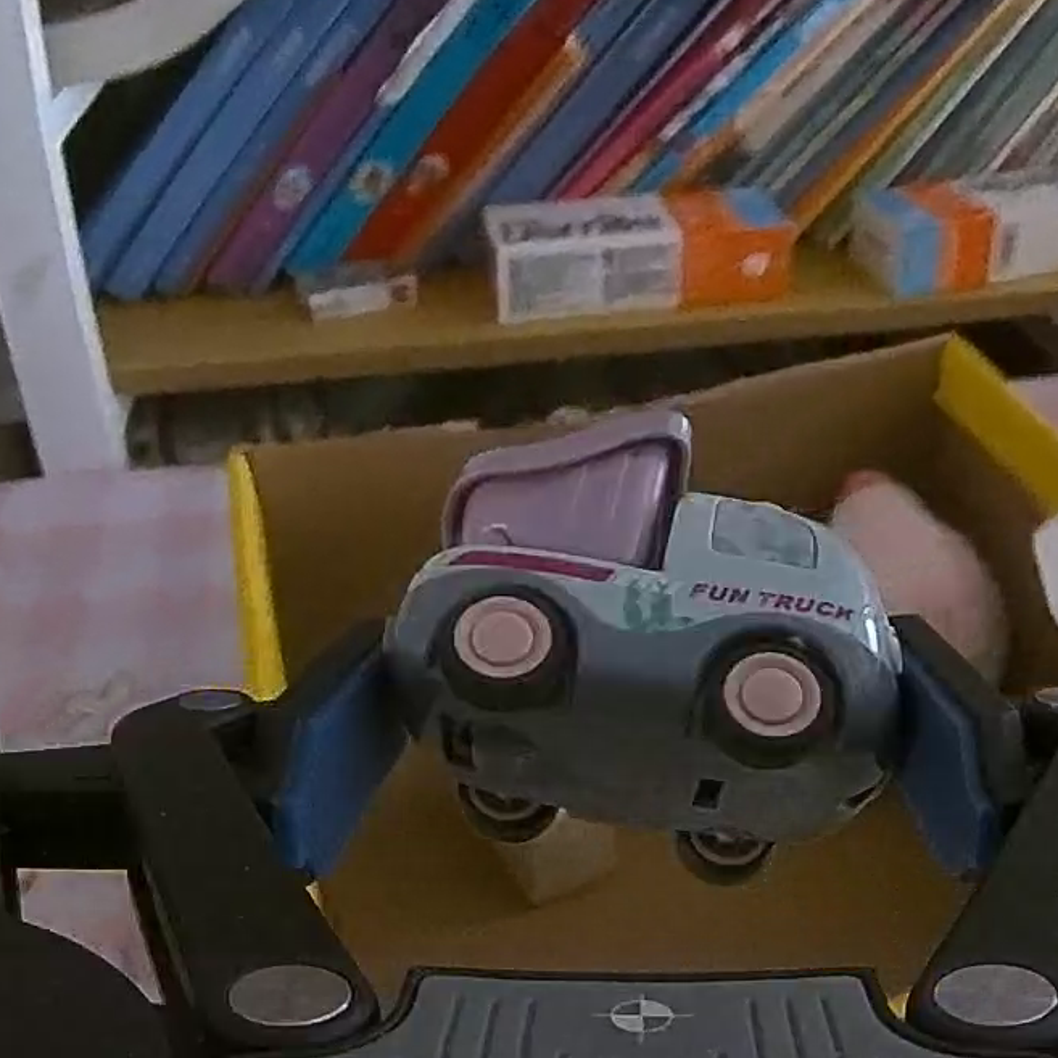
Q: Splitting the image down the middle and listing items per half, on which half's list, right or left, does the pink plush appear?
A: right
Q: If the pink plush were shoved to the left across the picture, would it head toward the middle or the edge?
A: the middle
